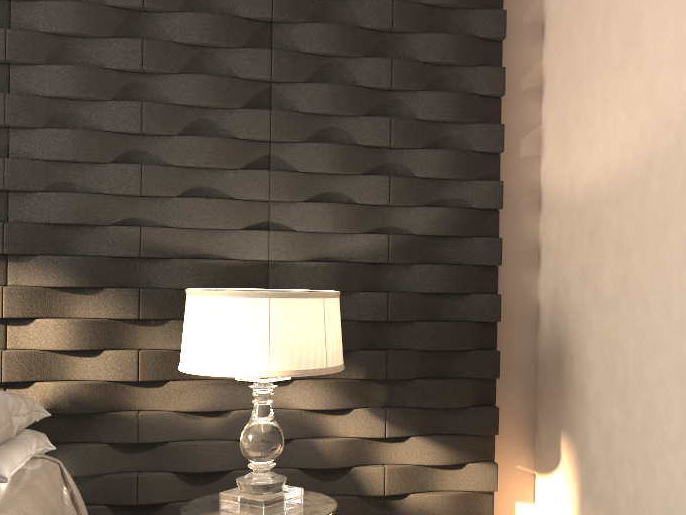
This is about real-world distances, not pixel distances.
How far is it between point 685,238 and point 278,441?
4.20 ft

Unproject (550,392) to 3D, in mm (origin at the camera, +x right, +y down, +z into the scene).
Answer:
(711, 466, 2956)

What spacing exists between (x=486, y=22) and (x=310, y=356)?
140 cm

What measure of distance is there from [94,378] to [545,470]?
5.02 ft

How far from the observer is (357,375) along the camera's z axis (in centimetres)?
301

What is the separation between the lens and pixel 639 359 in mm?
2195

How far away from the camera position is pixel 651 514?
6.86 feet

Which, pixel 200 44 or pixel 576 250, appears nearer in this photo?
pixel 576 250

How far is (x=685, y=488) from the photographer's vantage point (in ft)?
6.26

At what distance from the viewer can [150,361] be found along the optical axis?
2.94 m

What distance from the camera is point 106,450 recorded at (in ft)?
9.66

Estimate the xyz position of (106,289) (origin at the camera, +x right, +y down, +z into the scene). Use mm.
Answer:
(-744, 105, 2953)

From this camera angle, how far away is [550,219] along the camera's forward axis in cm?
301

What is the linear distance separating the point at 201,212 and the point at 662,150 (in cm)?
151

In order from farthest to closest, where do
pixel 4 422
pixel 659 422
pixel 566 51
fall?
pixel 566 51 > pixel 4 422 > pixel 659 422

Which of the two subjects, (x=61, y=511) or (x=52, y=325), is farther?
(x=52, y=325)

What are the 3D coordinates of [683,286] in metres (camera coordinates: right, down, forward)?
(0.79, 0.07, 1.95)

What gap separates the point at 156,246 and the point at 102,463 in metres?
0.71

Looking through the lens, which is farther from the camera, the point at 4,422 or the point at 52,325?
the point at 52,325

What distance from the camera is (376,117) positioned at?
9.92 ft

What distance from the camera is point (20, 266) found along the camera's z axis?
2.95 metres

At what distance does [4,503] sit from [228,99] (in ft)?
4.56

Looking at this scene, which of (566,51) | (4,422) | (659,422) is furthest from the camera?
(566,51)
